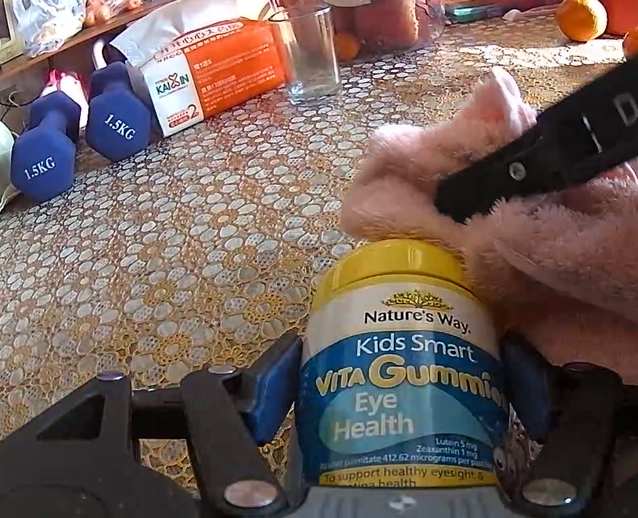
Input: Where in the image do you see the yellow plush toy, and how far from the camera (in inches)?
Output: I can't tell, because I don't see any yellow plush toy.
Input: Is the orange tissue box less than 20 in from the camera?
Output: yes
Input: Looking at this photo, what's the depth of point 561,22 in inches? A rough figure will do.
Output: 17 in.
